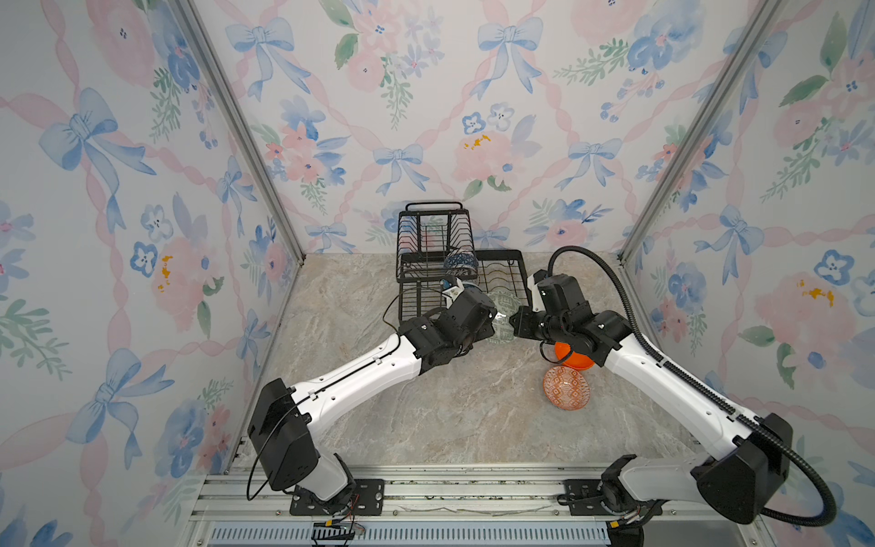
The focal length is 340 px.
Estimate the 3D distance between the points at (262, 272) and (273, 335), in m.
0.202
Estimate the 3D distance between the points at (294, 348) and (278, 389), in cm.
60.1
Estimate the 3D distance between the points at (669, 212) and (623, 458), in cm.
74.7
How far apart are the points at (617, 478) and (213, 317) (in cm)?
92.2
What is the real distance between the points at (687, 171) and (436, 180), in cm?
70.7
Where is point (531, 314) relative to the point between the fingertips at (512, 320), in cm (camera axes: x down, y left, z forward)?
-2.0, -2.0, -9.9
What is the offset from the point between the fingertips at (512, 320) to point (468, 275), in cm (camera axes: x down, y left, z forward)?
-10.7, 9.9, 4.7
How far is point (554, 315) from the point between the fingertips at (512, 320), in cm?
19.5
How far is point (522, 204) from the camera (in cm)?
109.6
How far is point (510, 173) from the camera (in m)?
1.011
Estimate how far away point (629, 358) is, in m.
0.501
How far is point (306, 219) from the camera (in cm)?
114.1
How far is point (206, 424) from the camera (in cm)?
77.5
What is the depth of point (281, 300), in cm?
116.5
